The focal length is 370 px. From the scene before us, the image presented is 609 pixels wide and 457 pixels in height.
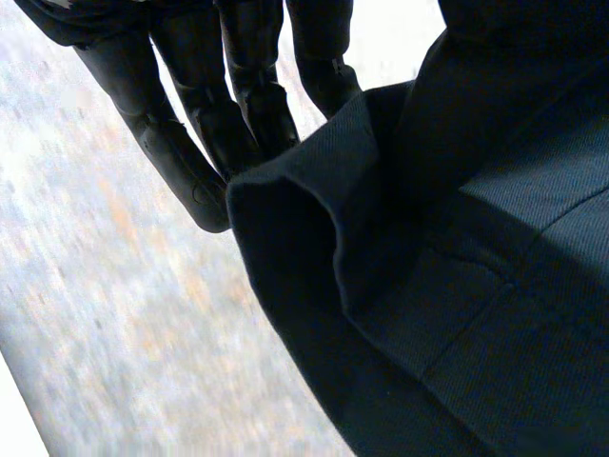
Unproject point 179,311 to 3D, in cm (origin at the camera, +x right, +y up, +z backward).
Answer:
(-18.3, -11.6, -54.1)

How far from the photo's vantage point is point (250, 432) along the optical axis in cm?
51.8

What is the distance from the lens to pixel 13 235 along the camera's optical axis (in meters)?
0.546

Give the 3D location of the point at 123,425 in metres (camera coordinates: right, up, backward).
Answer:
(-0.252, -0.268, -0.513)

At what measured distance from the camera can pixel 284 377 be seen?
53.3cm

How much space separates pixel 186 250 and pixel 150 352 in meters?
0.153

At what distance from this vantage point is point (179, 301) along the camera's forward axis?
54.3 cm

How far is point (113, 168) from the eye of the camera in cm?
56.3

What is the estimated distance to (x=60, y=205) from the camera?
55.4 centimetres

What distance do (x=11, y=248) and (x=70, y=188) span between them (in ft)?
0.397

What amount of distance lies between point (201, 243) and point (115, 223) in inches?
5.16

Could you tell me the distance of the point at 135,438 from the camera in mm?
511

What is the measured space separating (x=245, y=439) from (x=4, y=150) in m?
0.554

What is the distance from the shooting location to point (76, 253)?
0.547 m

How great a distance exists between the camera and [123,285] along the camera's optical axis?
544mm

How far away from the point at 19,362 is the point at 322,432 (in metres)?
0.438

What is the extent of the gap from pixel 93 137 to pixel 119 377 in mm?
357

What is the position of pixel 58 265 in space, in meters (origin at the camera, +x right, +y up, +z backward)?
(-0.363, -0.049, -0.544)
